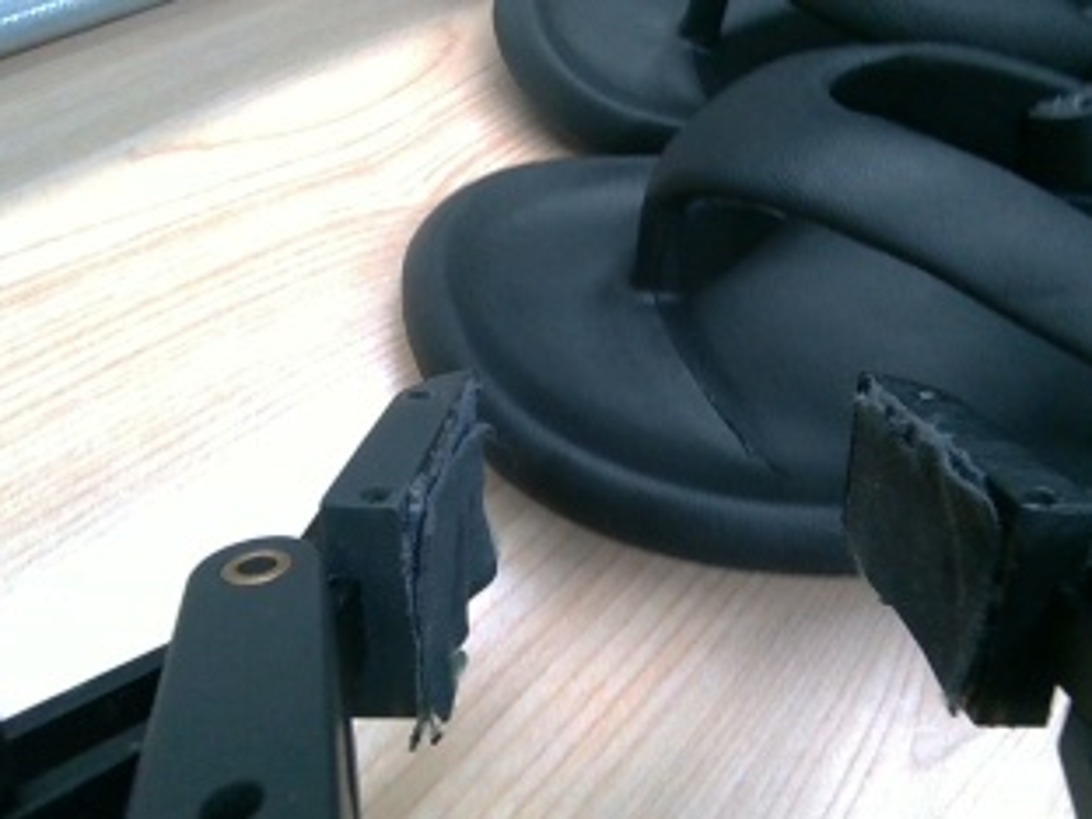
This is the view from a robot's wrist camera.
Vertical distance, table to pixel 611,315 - 0.019 m.
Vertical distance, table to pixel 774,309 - 0.026 m.
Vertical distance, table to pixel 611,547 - 0.000 m.
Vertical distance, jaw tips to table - 0.063 m.
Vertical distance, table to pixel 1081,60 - 0.066 m.
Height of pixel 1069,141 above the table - 0.059 m.
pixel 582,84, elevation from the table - 0.016 m.
